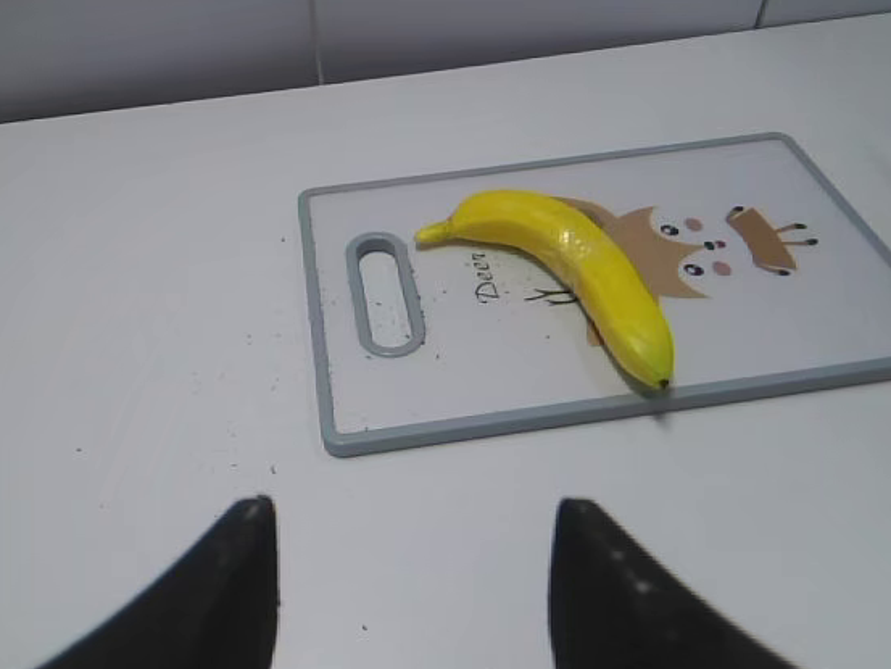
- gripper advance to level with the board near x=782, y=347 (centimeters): 32.9
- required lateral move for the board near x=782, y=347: right
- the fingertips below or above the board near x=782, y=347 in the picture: below
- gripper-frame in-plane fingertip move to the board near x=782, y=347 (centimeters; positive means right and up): 21.8, -9.4
